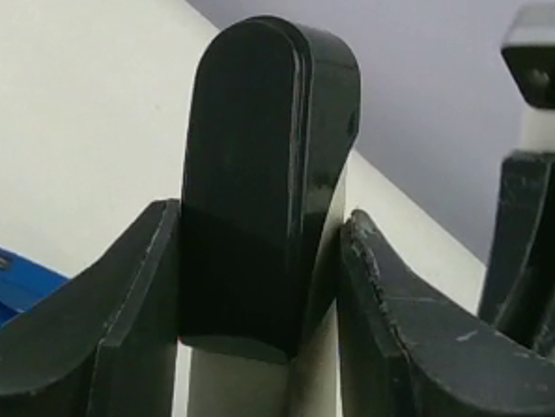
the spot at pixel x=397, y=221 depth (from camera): 78 cm
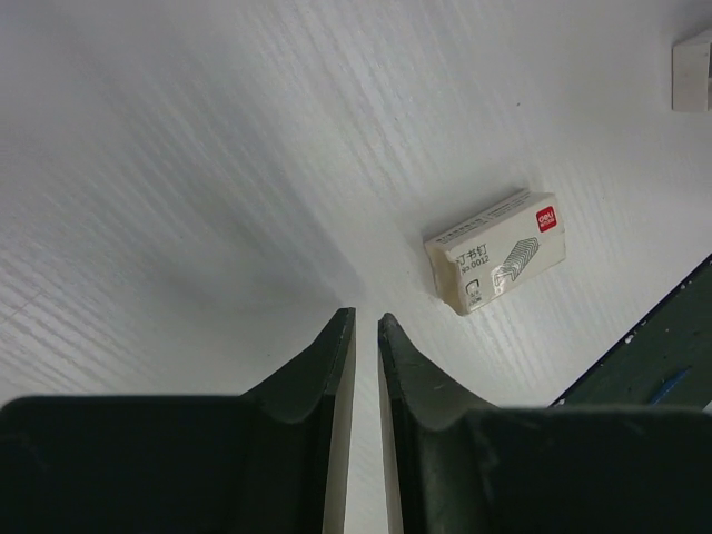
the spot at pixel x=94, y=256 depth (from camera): 13 cm
